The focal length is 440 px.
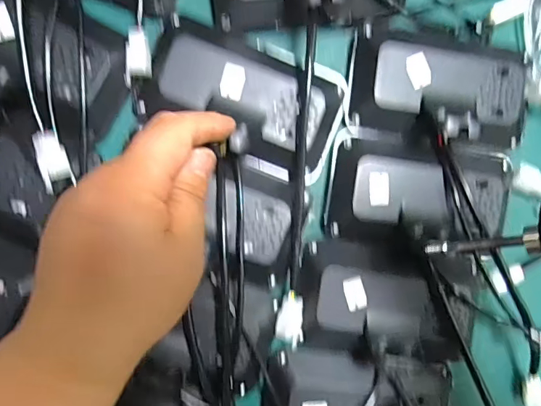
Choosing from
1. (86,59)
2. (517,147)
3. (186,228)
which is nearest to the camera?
(186,228)

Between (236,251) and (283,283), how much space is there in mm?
51

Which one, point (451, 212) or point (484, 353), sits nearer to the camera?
point (451, 212)

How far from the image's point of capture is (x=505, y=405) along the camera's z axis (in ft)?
1.34

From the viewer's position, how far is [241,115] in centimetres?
34.3

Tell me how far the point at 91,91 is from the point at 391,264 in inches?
10.86

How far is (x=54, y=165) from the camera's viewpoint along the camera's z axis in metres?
0.31

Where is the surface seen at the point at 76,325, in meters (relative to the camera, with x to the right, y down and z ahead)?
(-0.078, 0.049, 0.177)

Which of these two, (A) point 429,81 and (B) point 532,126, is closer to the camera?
(A) point 429,81

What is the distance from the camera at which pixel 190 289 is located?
0.680 ft

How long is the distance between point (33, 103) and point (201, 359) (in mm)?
226

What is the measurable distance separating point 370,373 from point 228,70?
27.3cm

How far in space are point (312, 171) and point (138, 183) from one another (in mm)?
199

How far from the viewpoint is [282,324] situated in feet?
1.16

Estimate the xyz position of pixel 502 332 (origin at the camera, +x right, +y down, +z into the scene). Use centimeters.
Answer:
(21.4, 11.9, 40.5)

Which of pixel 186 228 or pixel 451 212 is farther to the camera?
pixel 451 212

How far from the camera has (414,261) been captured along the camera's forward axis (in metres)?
0.37

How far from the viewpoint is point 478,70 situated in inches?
14.44

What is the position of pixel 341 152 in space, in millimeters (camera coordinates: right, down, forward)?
(59, -42, 369)

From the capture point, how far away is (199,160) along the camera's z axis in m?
0.22

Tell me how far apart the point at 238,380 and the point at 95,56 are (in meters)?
0.28

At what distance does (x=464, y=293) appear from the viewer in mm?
372

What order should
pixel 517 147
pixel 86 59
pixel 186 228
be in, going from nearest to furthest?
1. pixel 186 228
2. pixel 86 59
3. pixel 517 147
